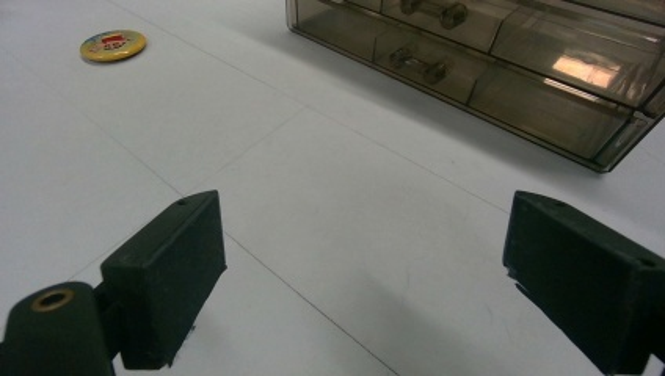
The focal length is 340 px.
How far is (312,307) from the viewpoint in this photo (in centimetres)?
13.4

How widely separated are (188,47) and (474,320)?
25.6 cm

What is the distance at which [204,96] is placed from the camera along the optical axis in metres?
0.217

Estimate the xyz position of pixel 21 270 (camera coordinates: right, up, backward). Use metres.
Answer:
(-0.130, -0.035, -0.142)

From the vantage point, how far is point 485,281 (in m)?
0.143

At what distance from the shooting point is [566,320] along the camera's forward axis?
0.074 m

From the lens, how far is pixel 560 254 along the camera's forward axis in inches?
2.96

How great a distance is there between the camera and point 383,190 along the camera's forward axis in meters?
0.172

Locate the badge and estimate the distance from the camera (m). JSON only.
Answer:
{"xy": [113, 44], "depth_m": 0.243}

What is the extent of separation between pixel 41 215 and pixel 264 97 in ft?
0.429

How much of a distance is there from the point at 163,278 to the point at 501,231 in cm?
14.5

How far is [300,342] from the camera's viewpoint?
0.126m

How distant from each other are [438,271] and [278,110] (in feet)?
0.431

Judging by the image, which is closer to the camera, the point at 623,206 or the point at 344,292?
the point at 344,292

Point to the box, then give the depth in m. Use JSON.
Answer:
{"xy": [502, 63], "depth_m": 0.181}

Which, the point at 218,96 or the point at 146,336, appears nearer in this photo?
the point at 146,336

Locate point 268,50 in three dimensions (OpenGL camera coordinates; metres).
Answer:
(-0.047, 0.101, -0.253)

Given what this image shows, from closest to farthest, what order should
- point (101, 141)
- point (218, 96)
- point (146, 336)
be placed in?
1. point (146, 336)
2. point (101, 141)
3. point (218, 96)

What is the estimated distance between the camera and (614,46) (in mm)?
148
